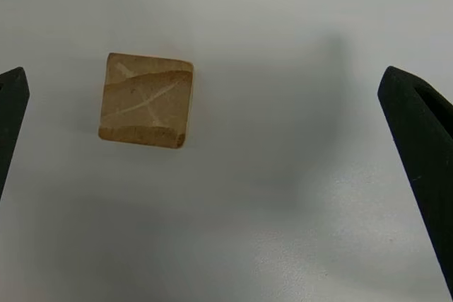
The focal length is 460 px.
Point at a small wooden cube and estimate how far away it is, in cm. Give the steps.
Position in the image: (148, 87)
Endpoints: (141, 143), (151, 56)
Apparent span = sqrt((151 - 141)^2 + (143 - 56)^2) = 88 px
Real span ≈ 2.4 cm
Distance from the camera = focal length * real span / apparent span = 460 * 2.4 / 88 = 12.5 cm
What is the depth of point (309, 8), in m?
0.157
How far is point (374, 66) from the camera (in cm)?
15.4
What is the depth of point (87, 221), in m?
0.162
